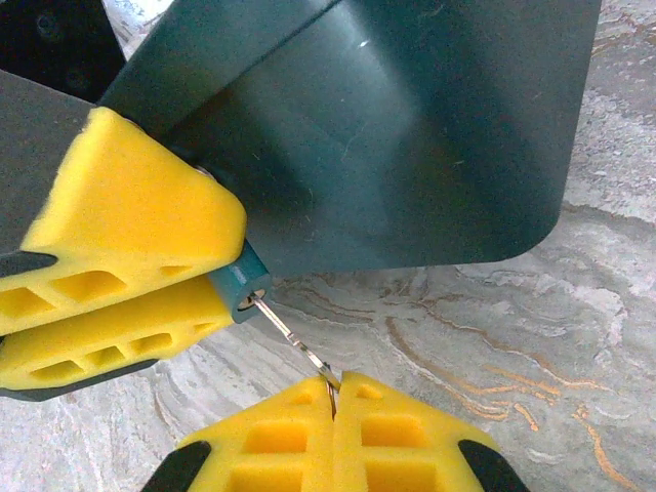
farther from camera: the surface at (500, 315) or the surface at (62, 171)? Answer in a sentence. Between the surface at (500, 315) and the surface at (62, 171), the greater distance from the camera belongs to the surface at (500, 315).
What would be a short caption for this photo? Two yellow grippers working together
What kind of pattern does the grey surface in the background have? Marble-like with brown veins
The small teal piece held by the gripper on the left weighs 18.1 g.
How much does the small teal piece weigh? The small teal piece weighs 18.1 g.
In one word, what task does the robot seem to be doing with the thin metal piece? Inserting
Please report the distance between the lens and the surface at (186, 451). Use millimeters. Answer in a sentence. Judging by eye, the surface at (186, 451) is 62 mm from the camera.
